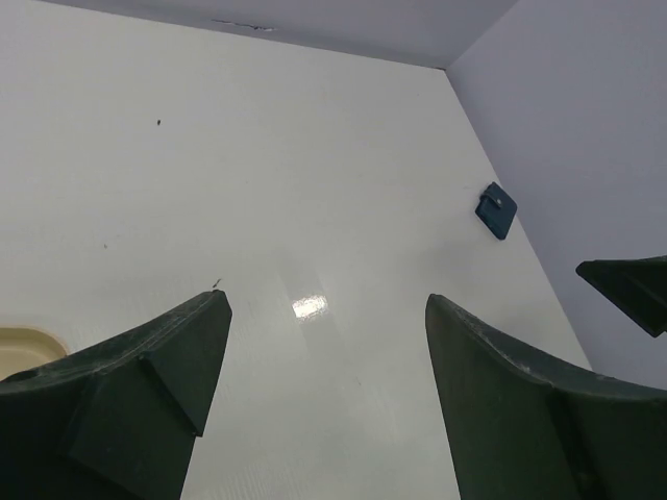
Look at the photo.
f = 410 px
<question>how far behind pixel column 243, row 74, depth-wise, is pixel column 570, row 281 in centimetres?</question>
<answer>Roughly 26.7 cm</answer>
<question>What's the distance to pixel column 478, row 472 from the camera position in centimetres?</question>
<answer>Roughly 9.0 cm</answer>
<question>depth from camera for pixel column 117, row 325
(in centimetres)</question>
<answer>Roughly 35.8 cm</answer>
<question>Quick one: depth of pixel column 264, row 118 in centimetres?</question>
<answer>Roughly 54.5 cm</answer>
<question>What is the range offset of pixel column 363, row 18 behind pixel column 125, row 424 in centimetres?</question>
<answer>Roughly 63.7 cm</answer>
